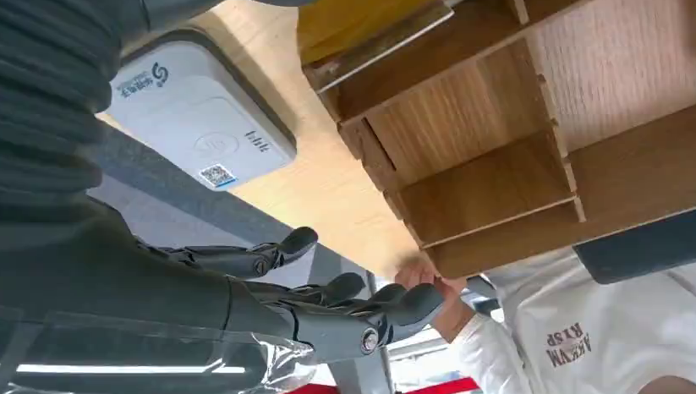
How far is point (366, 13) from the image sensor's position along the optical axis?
177 mm

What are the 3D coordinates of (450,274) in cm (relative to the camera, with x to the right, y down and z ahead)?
(7.2, 5.5, 25.8)

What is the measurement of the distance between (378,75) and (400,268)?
0.452 metres

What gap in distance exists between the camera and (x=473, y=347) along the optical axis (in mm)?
803

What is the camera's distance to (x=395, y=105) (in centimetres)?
23.7

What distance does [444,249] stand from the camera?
268 millimetres

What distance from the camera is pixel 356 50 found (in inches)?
6.98

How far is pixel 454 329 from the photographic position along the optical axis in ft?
2.674

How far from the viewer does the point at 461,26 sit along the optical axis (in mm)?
180

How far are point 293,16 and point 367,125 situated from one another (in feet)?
0.270

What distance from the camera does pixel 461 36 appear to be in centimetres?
17.7

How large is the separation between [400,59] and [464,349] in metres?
0.775

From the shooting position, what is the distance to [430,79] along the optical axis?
17.7 cm

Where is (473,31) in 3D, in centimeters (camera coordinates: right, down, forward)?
(6.0, -7.9, 17.4)

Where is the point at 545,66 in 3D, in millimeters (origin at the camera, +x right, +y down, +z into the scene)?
(117, -78, 216)
